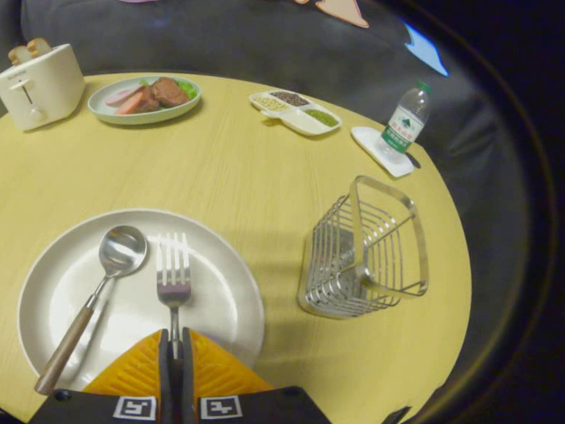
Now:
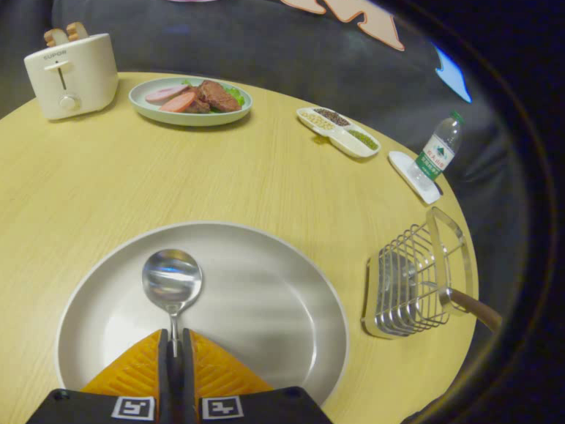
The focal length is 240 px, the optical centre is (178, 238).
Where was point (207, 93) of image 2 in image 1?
[157, 91]
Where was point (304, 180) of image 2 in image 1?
[244, 163]
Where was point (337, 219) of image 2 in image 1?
[274, 198]
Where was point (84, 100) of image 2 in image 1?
[49, 111]
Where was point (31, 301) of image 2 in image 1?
[10, 283]
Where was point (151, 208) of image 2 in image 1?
[99, 201]
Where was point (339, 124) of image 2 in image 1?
[296, 105]
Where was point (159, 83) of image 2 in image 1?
[118, 86]
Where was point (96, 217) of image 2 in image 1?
[56, 213]
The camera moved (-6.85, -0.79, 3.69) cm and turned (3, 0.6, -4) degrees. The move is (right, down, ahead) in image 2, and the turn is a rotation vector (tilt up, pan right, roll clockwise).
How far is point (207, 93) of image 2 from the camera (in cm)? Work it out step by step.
Match in image 1: (157, 91)
Lens distortion: too large to triangulate
Estimated depth ≈ 32.6 cm
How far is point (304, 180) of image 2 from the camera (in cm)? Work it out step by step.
Match in image 1: (244, 163)
Lens distortion: too large to triangulate
Estimated depth ≈ 26.6 cm
